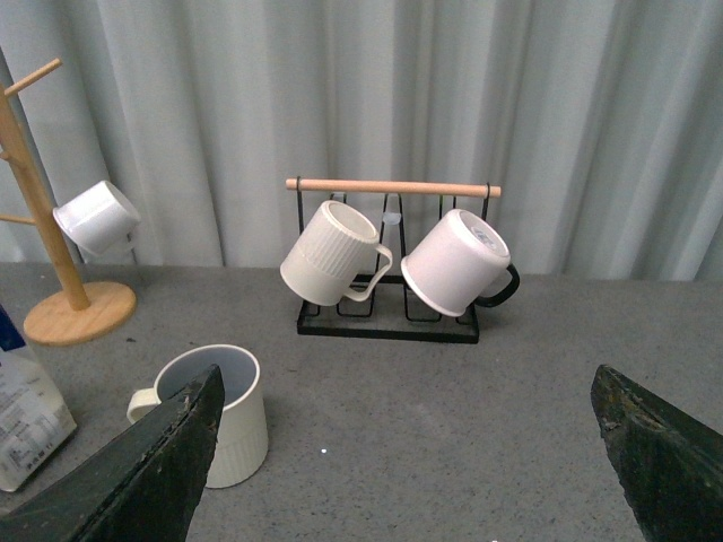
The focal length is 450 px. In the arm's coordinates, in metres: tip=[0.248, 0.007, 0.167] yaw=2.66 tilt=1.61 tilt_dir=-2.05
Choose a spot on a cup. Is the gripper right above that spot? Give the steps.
Cup: at (340, 239)
Going straight down, the gripper lands: below the image
Error right in the image ≈ -0.036 m
Error up in the image ≈ 0.361 m
Image right, in the arm's axes = (cos(yaw), sin(yaw)) = (cos(2.66), sin(2.66)) = (-0.886, 0.463)
Image up, in the arm's axes = (-sin(yaw), cos(yaw)) = (-0.463, -0.886)
Move = error right × image right + error up × image up = -0.036 × (-0.886, 0.463) + 0.361 × (-0.463, -0.886) = (-0.135, -0.337) m
Target = tip + move = (0.248, 0.007) + (-0.135, -0.337) = (0.113, -0.330) m
Distance to move = √((-0.135)² + (-0.337)²) = 0.363 m
Lined up (within 0.02 m)? 0.363 ≥ 0.02, so no
